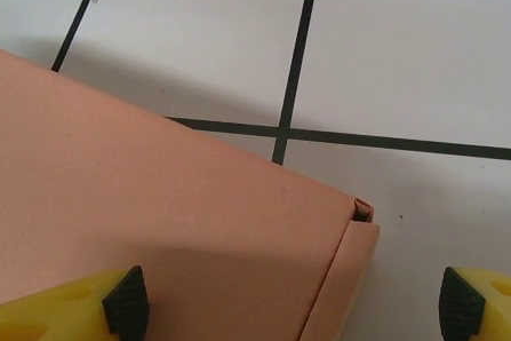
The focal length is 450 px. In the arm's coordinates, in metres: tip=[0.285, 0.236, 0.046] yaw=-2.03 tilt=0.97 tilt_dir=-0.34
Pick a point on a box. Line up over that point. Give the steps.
Box: pixel (53, 182)
Spot straight below the gripper: (293, 294)
Error right in the image ~ -0.060 m
Error up in the image ~ 0.028 m
Image right, in the arm's axes = (cos(yaw), sin(yaw)) = (cos(-2.03), sin(-2.03)) = (-0.443, -0.896)
Image up, in the arm's axes = (-sin(yaw), cos(yaw)) = (0.896, -0.443)
Move = error right * image right + error up * image up = -0.060 * (-0.443, -0.896) + 0.028 * (0.896, -0.443) = (0.052, 0.041) m
Goal = tip + move = (0.285, 0.236) + (0.052, 0.041) = (0.337, 0.277) m
Length of the move = sqrt(0.052**2 + 0.041**2) = 0.066 m
Lined up before moving (within 0.02 m)? 0.066 >= 0.02, so no
